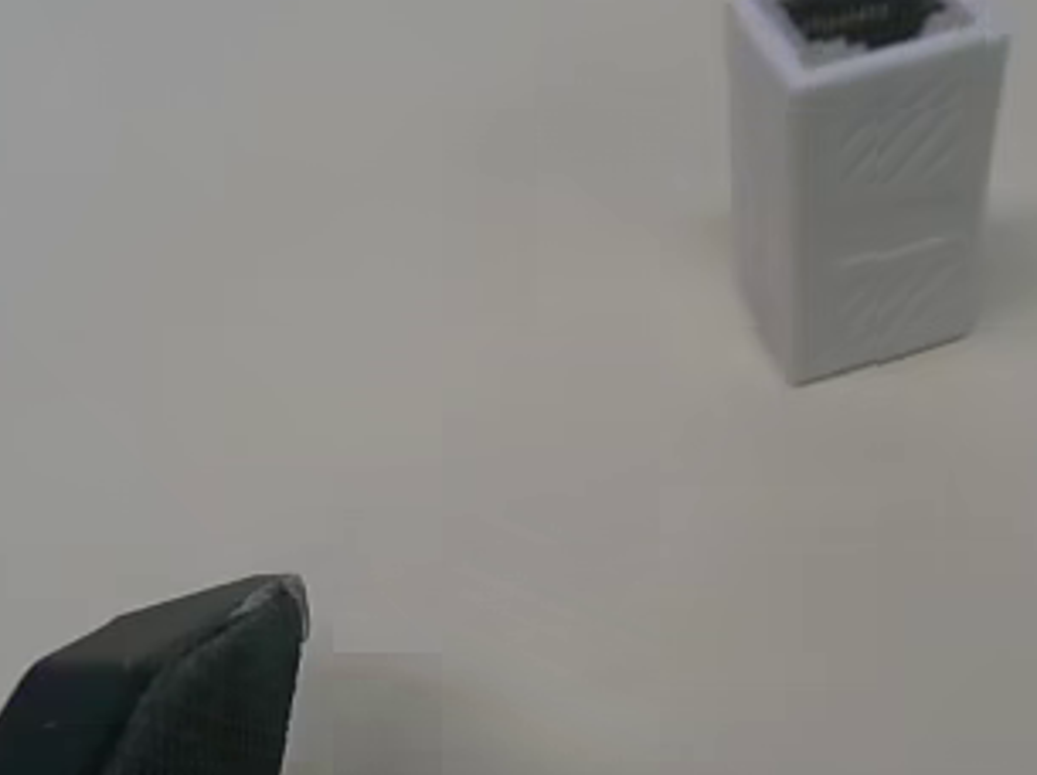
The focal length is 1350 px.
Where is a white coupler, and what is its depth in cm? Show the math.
Position in the image: (868, 171)
Edges: (732, 168), (987, 168)
Apparent size = 987 − 732 = 255 px
True size ≈ 2.2 cm
Depth = focal length × true size ÷ apparent size = 1350 × 2.2 ÷ 255 = 11.6 cm
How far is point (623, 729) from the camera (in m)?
0.11
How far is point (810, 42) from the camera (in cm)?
10.8
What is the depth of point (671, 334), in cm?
13.4
